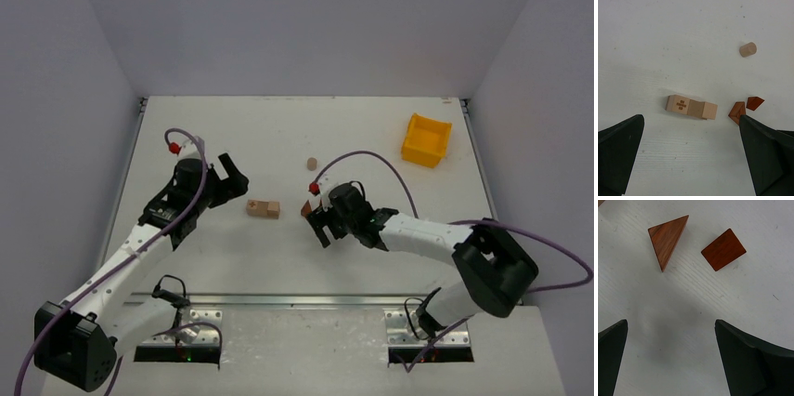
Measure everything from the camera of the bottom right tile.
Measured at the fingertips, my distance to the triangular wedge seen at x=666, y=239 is 7.8cm.
